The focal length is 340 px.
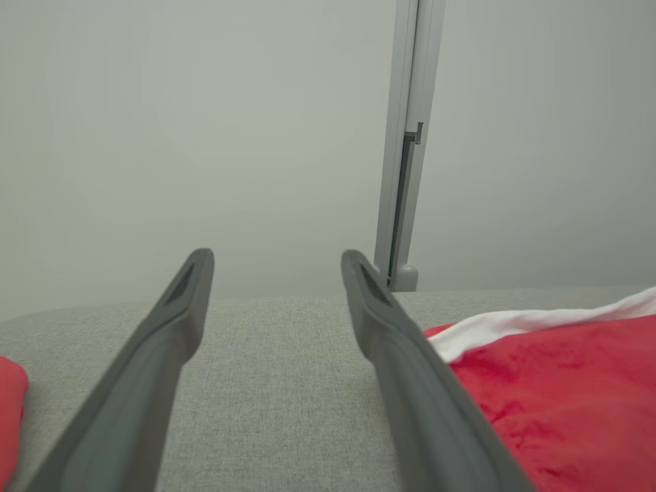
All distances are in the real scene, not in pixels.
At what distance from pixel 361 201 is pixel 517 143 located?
0.271 m

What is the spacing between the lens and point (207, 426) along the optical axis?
201 millimetres

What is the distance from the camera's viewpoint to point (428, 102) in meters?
0.540

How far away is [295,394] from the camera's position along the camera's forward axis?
0.744 ft

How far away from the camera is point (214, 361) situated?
0.255m

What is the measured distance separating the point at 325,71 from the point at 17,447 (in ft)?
1.768

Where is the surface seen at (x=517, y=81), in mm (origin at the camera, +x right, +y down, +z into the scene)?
(294, -256, 537)

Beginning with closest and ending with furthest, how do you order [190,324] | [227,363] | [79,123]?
[190,324] → [227,363] → [79,123]

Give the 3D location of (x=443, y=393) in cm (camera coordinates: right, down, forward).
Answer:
(2.1, 2.7, 6.4)

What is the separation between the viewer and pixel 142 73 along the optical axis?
468 millimetres

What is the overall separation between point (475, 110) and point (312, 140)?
10.35 inches

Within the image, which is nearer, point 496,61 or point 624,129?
point 496,61

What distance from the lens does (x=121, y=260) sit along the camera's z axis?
23.57 inches

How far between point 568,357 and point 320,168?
0.421m

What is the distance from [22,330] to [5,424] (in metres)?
0.178

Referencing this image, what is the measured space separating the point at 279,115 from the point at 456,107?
0.928ft

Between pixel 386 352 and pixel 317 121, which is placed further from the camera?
pixel 317 121

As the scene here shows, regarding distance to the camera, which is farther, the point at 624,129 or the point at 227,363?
the point at 624,129

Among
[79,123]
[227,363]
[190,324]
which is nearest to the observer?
[190,324]

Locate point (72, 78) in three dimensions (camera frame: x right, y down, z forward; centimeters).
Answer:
(-39.7, -26.2, 45.7)

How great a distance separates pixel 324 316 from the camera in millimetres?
317

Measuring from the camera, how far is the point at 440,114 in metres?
0.548

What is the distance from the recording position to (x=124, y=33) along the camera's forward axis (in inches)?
17.39
